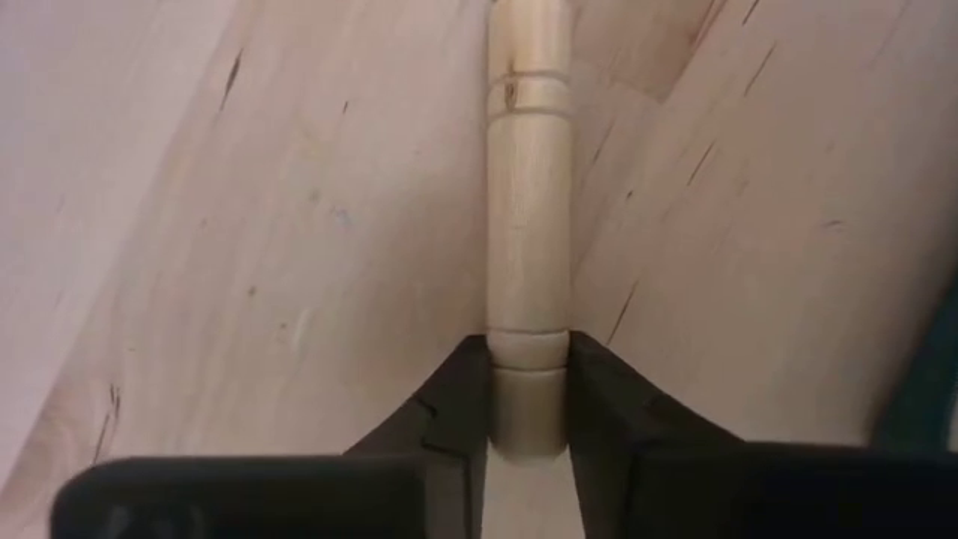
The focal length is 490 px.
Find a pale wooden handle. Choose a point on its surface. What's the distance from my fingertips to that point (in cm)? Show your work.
Where the fingertips would meet: pixel (521, 354), depth ≈ 10.9 cm
Pale wooden handle: pixel (536, 189), depth ≈ 9.4 cm
Ahead = object depth - fingertip depth = 9.4 - 10.9 = -1.5 cm
Right of the fingertips ≈ 0.1 cm
Down from the fingertips ≈ -3.4 cm
Total distance = √(ahead² + right² + down²) = √((-1.5)² + 0.1² + (-3.4)²) = 3.7 cm
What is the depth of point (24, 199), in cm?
10.2
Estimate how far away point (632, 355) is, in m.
0.12
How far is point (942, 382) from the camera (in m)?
0.11
